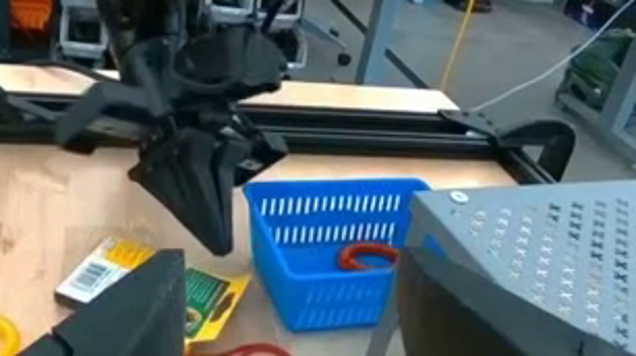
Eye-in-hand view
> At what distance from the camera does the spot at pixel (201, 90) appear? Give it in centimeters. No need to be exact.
About 43 centimetres
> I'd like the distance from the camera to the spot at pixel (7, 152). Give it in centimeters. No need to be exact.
About 57 centimetres
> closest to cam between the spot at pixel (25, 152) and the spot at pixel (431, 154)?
The spot at pixel (25, 152)
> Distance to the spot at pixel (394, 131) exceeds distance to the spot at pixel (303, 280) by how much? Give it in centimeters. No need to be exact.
About 30 centimetres
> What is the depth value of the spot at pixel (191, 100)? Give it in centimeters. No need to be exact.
About 43 centimetres
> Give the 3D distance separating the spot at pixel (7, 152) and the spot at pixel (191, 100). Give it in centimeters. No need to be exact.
About 24 centimetres
